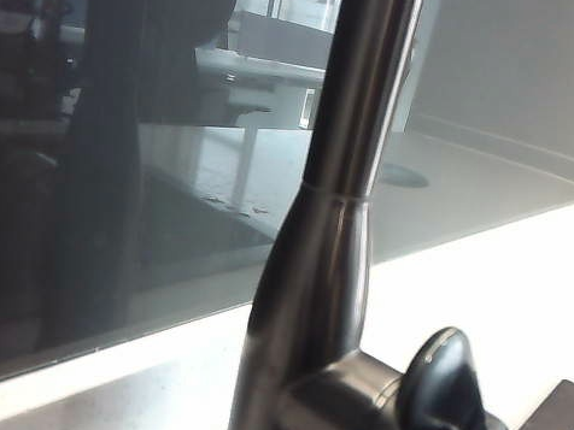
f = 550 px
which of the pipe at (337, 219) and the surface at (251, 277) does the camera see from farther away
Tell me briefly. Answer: The surface at (251, 277), it's more distant.
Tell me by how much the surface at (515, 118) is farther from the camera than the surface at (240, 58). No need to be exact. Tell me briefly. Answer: My estimate is 273 mm.
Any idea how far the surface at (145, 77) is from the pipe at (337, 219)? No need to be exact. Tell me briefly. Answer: Approximately 93 mm.
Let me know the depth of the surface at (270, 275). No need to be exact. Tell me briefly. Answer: Its depth is about 180 mm.
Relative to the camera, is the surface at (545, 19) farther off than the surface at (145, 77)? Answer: yes
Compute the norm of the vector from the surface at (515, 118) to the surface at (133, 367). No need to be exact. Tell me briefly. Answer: Roughly 430 mm in a straight line.
